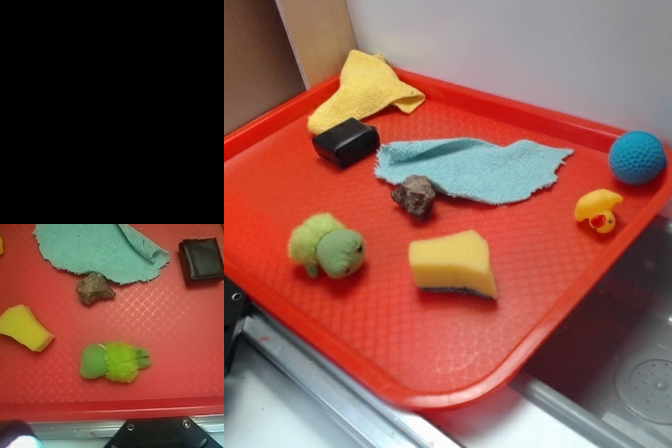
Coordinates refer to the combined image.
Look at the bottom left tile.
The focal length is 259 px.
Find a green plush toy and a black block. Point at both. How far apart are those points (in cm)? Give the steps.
Green plush toy: pixel (114, 360), depth ~ 26.1 cm
Black block: pixel (204, 260), depth ~ 28.4 cm
Difference in the image plane ~ 14.7 cm
Depth difference = 28.4 - 26.1 = 2.3 cm
Distance = sqrt(difference in the image plane**2 + depth difference**2) = sqrt(14.7**2 + 2.3**2) = 14.9 cm
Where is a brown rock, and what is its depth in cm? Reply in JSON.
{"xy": [94, 287], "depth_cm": 27.3}
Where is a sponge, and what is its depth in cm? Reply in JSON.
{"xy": [23, 327], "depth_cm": 27.2}
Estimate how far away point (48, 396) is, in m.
0.286
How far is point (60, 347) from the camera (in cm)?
29.1
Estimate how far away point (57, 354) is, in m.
0.290
